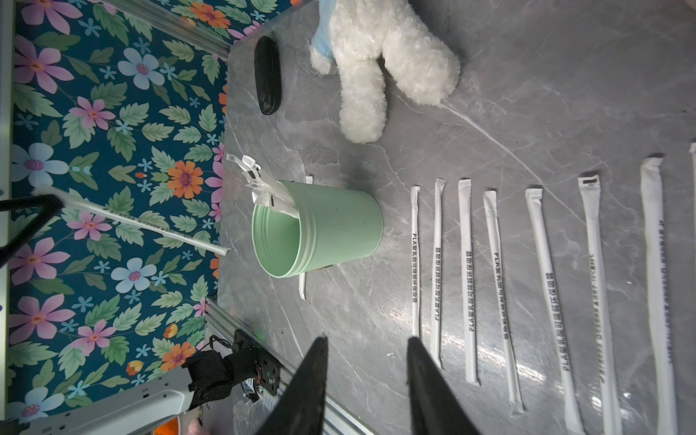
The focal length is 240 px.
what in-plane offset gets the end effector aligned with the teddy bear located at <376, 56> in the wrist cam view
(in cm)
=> right: 2.0 centimetres, up: 11.5 centimetres
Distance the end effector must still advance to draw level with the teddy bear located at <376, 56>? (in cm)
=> approx. 31.4 centimetres
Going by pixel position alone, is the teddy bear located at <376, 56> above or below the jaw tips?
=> above
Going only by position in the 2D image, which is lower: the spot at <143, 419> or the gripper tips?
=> the spot at <143, 419>
